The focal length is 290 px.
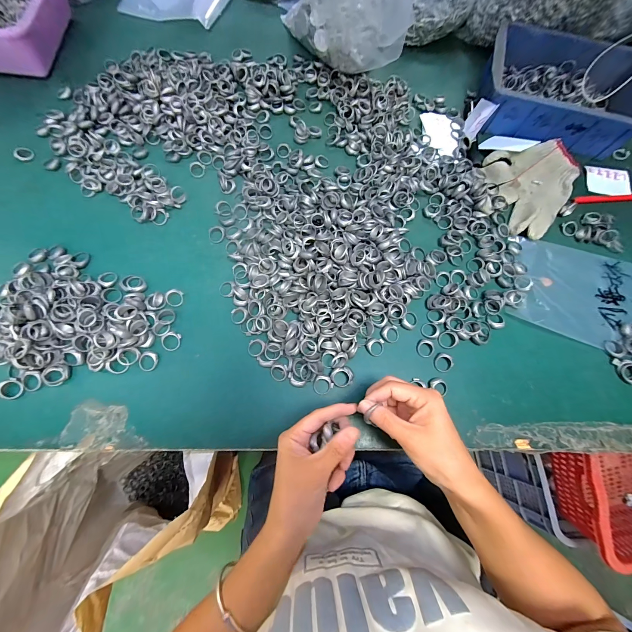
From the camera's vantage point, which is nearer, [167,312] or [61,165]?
[167,312]

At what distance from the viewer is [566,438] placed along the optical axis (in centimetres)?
34.9

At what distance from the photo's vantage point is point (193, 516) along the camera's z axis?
1.120 feet

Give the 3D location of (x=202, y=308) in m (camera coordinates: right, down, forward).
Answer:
(-0.149, -0.010, 0.378)

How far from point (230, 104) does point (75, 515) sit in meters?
0.844

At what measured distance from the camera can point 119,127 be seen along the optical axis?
17.86 inches

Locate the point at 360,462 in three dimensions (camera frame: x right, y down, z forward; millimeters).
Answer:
(70, 228, 448)

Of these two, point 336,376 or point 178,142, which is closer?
point 336,376

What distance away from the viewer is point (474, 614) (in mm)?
197

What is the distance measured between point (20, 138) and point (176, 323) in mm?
412

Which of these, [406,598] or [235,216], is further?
[235,216]

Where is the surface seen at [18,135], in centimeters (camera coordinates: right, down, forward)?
(-46.4, -28.1, 44.8)

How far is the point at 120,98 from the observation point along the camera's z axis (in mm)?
455

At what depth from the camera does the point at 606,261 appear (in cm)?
42.7

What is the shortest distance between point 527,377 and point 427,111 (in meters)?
0.470

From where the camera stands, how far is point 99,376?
0.344m

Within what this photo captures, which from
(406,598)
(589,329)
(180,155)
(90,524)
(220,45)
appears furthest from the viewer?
(90,524)

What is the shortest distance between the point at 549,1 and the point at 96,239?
0.829 metres

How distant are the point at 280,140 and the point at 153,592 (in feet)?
4.373

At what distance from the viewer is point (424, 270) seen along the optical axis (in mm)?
396

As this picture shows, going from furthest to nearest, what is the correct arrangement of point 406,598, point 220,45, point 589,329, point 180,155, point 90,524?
point 90,524 > point 220,45 > point 180,155 > point 589,329 > point 406,598

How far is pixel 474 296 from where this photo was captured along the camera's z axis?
40.0 centimetres

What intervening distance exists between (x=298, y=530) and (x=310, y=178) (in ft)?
1.450
